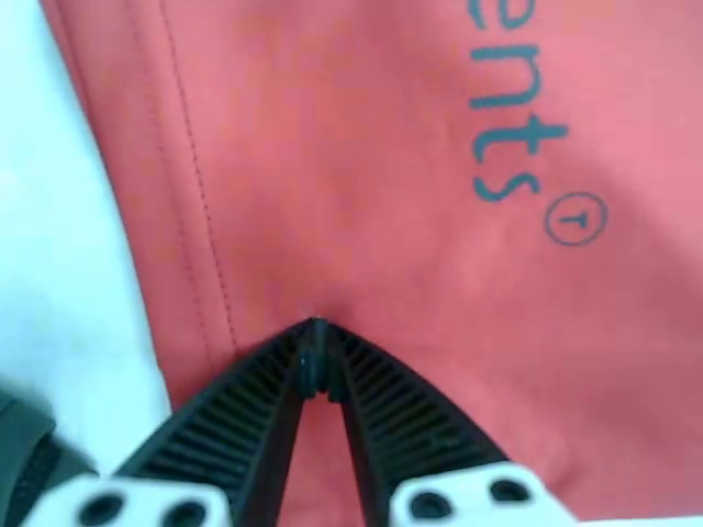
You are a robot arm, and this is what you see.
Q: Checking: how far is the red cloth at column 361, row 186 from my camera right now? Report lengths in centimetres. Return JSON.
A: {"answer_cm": 11.5}
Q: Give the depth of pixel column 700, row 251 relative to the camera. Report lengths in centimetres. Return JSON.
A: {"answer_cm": 12.6}
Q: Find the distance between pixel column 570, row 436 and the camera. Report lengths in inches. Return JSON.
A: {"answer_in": 5.3}
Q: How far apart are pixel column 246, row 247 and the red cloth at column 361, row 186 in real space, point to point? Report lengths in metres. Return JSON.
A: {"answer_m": 0.031}
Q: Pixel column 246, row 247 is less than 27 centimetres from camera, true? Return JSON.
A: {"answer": true}
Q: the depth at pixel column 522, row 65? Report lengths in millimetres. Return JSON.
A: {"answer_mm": 108}
